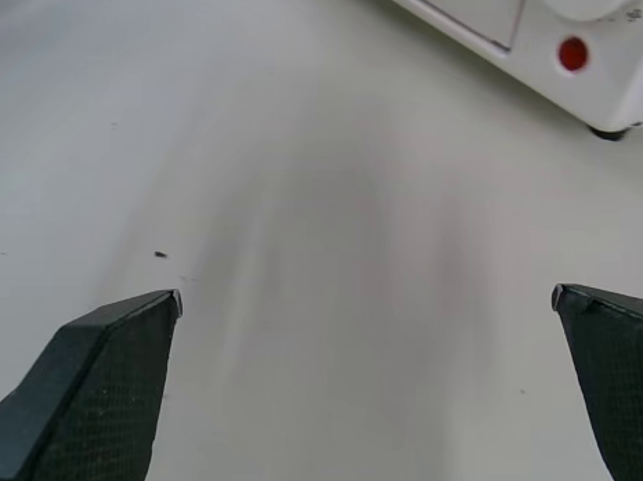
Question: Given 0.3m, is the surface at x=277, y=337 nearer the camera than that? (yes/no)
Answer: Yes.

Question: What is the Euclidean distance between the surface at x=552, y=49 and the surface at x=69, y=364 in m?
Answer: 0.21m.

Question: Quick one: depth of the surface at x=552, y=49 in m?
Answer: 0.21m.

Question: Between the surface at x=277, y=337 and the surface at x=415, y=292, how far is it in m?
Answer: 0.05m.

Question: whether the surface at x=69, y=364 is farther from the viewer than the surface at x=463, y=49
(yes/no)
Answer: No.

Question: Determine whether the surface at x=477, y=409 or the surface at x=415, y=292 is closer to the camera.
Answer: The surface at x=477, y=409.

